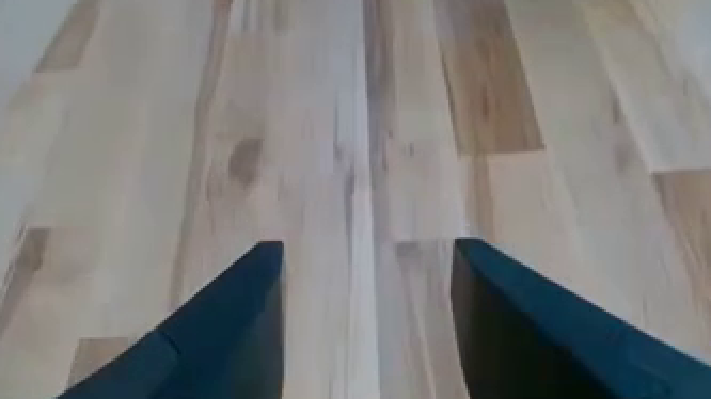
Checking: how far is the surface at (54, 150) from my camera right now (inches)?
Around 15.0 inches
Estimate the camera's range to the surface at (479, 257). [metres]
Around 0.100 metres
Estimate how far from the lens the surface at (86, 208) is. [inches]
Around 13.9 inches
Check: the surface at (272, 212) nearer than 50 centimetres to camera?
Yep
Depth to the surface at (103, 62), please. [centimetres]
Around 42.8 centimetres
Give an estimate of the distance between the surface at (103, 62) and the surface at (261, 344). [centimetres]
Around 39.2 centimetres
